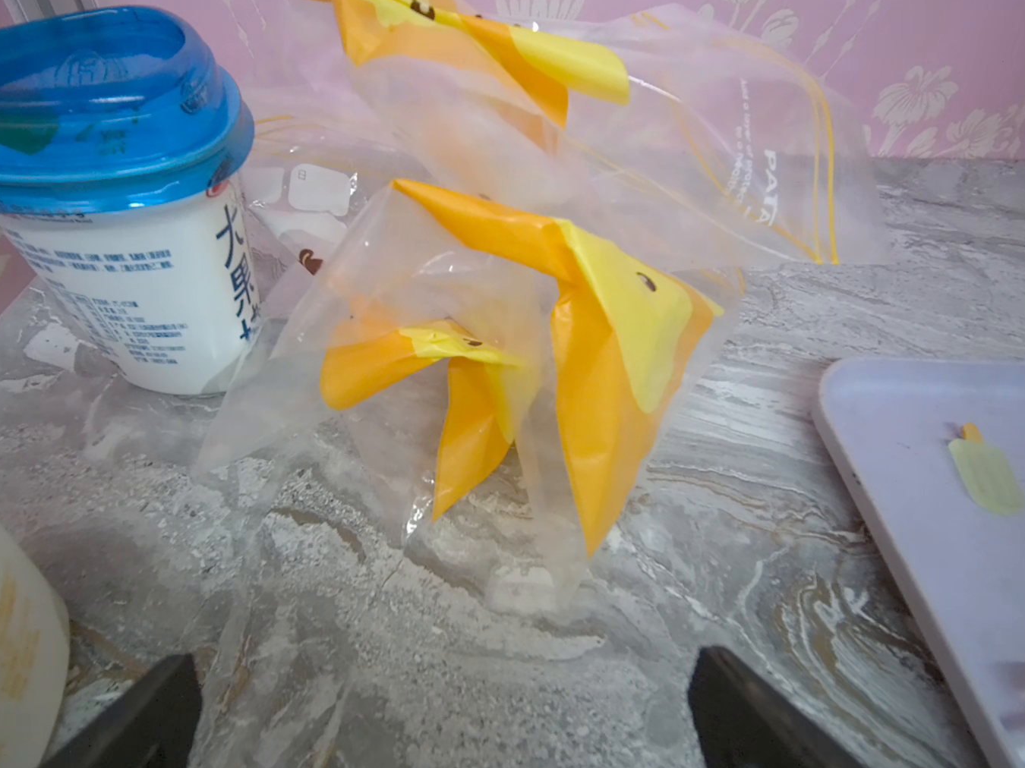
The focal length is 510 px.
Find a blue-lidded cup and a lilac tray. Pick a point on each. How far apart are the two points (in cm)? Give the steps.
Blue-lidded cup: pixel (81, 128), depth: about 14.0 cm
Lilac tray: pixel (1012, 615), depth: about 15.6 cm
Gap in the image plane: about 30.3 cm
Depth gap = 15.6 - 14.0 = 1.6 cm
Distance = sqrt(gap in the image plane^2 + depth gap^2) = sqrt(30.3^2 + 1.6^2) = 30.3 cm
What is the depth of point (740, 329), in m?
0.25
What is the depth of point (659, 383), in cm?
14.7
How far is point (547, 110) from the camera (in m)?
0.17
